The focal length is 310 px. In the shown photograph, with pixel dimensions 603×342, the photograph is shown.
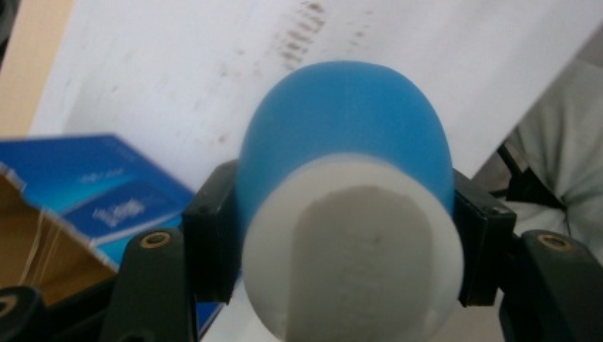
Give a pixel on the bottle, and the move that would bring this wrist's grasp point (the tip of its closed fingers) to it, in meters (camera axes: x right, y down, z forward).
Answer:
(342, 134), offset (-0.001, -0.015, -0.046)

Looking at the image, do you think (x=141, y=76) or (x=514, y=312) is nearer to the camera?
(x=514, y=312)

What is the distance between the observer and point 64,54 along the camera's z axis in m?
0.392

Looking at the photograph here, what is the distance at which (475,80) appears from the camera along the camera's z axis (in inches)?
12.21

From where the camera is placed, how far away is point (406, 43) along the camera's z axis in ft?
1.034

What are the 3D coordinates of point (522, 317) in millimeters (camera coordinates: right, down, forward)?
(47, 31, 66)

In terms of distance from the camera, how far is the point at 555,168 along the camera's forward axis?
0.454 metres

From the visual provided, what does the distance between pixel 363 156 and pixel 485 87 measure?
312mm

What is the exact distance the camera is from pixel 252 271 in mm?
61

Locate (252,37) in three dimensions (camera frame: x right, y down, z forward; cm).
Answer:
(-5.5, -14.8, 34.3)

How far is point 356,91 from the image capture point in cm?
7.5

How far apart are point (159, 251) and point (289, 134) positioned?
3.9cm

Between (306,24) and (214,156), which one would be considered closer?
(306,24)

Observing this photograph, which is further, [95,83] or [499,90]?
[95,83]

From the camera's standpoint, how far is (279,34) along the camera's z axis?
1.104 feet

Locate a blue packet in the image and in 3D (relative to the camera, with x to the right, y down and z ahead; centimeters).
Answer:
(107, 204), at (-18.0, 3.0, 28.3)

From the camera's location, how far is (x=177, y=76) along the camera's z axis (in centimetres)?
36.8

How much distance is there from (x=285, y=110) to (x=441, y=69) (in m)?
0.294
